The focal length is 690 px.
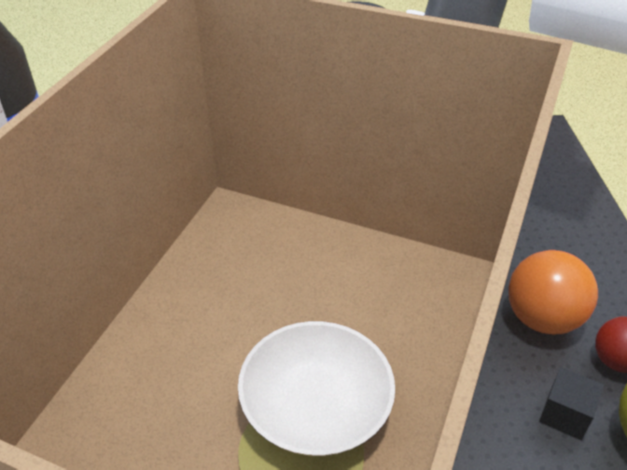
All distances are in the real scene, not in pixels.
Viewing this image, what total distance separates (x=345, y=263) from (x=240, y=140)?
152mm

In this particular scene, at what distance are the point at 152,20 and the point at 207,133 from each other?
0.501 feet

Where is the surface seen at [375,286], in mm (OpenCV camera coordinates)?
(54, 45, 607)

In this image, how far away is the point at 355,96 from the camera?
568mm

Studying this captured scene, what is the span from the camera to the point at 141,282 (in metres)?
0.61

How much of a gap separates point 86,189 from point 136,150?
0.07m

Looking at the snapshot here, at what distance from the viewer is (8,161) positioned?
411mm

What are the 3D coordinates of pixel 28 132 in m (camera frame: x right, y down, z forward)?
(-0.176, -0.063, 0.421)

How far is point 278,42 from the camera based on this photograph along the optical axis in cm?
56.1

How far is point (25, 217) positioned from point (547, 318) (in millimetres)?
385

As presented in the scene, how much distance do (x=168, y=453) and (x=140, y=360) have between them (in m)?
0.09

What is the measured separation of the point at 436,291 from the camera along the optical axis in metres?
0.60

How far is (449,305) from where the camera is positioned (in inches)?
23.33

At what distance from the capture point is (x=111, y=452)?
491 millimetres

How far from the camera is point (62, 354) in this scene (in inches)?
20.46

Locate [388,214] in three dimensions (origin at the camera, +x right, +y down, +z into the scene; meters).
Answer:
(0.069, -0.018, 0.640)

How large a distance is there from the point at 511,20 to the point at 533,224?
214.6 cm

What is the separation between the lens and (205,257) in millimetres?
632
